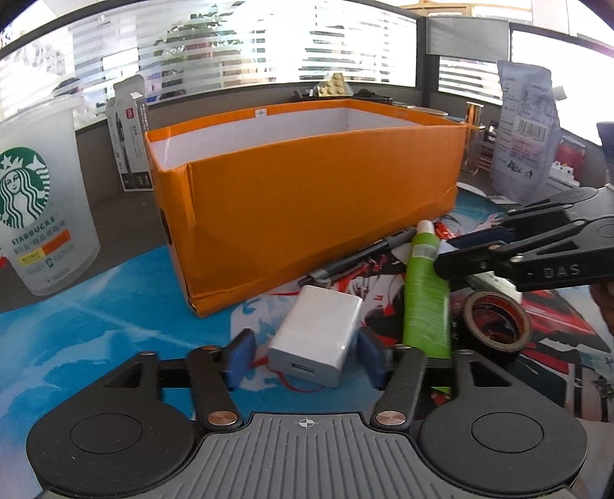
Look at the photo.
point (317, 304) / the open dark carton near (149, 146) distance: no open dark carton visible
range to the pouch: 27.9 cm
the open orange box near (307, 192) distance from lens: 17.3 cm
farther of the green tube and point (365, 285): point (365, 285)
